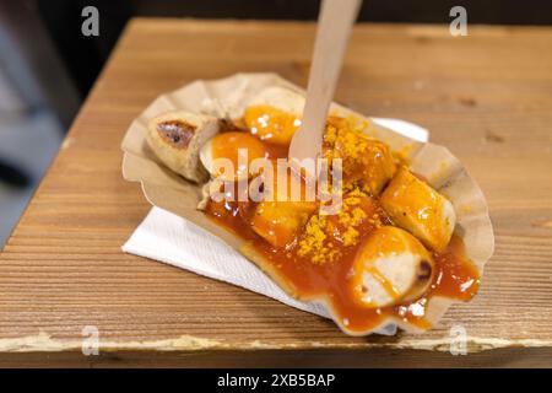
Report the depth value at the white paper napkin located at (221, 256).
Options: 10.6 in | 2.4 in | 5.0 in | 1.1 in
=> 10.6 in
